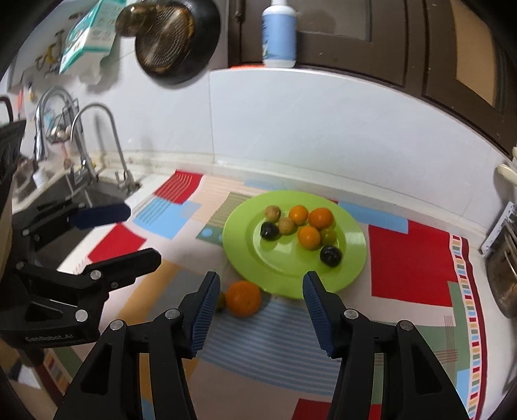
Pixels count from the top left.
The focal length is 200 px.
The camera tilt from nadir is 52 degrees.
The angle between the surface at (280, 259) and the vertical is 88 degrees.
